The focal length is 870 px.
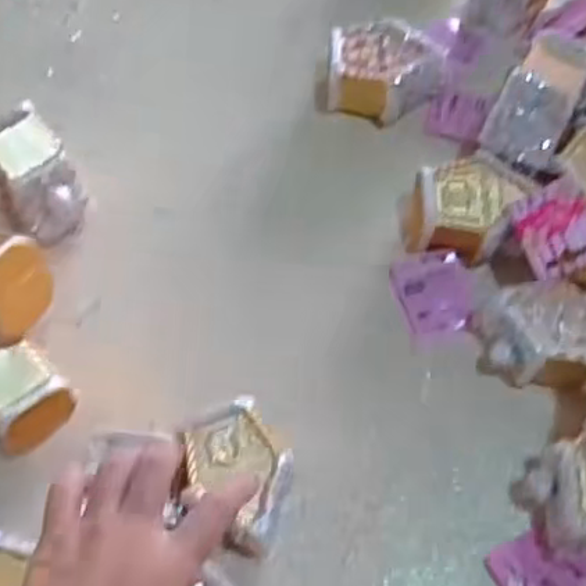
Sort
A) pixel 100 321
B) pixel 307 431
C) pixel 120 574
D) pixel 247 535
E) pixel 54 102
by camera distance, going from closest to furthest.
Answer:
1. pixel 120 574
2. pixel 247 535
3. pixel 307 431
4. pixel 100 321
5. pixel 54 102

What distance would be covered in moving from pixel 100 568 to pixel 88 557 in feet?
0.042

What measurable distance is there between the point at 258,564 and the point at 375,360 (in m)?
0.151

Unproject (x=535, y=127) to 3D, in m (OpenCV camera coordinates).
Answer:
(0.159, -0.108, 0.571)

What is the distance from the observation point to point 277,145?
67.6 cm

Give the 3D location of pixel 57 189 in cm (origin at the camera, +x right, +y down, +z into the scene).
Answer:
(-15.4, -6.7, 57.7)

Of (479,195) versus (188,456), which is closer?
(188,456)

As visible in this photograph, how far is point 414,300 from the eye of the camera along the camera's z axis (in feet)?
1.937

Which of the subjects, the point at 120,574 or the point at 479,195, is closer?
the point at 120,574

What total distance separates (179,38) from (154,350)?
258 mm

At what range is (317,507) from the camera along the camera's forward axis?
53.0 centimetres

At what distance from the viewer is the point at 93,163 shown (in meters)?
0.644

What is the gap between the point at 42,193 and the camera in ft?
1.885

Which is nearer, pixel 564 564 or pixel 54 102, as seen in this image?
pixel 564 564

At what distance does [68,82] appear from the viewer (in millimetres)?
668

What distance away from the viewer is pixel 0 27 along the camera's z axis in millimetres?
680

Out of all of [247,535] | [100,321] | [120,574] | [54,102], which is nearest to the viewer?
[120,574]

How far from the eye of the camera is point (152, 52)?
688mm

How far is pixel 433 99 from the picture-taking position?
0.657m

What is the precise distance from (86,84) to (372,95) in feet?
0.718

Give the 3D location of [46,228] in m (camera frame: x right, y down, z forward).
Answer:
(-0.164, -0.043, 0.589)

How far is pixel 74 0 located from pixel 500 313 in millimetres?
415

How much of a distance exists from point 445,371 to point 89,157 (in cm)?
30.0
